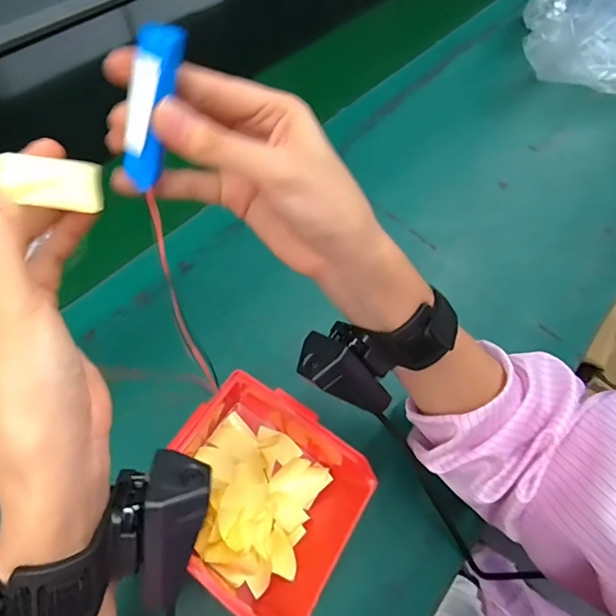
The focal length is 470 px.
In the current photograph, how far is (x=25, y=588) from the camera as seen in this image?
184 millimetres

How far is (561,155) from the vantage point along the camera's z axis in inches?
23.66

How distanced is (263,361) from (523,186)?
0.38 metres

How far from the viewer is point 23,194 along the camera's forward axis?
0.18 metres

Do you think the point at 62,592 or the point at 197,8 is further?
the point at 197,8

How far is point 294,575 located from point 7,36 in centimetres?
81.1

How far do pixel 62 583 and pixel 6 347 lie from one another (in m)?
0.10

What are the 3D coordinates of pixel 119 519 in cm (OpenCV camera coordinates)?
(-8.6, 9.3, 21.6)

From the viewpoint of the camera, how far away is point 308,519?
0.38 meters

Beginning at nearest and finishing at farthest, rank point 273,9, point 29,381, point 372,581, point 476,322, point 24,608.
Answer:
1. point 29,381
2. point 24,608
3. point 372,581
4. point 476,322
5. point 273,9

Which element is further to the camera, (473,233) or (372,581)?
(473,233)

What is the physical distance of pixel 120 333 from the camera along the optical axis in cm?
44.5

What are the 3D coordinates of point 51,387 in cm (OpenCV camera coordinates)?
(-9.6, 2.8, 17.0)

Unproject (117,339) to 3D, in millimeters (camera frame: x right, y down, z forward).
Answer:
(-187, 28, 444)

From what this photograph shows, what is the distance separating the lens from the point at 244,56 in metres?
2.13

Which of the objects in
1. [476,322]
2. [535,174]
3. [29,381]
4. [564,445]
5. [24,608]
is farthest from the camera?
[535,174]

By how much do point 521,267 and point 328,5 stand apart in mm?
1741

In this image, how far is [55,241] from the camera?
0.710 ft

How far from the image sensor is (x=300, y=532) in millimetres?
374

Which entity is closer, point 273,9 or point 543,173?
point 543,173

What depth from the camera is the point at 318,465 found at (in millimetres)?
404

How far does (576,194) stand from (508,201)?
0.263 ft

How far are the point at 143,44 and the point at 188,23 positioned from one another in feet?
7.45
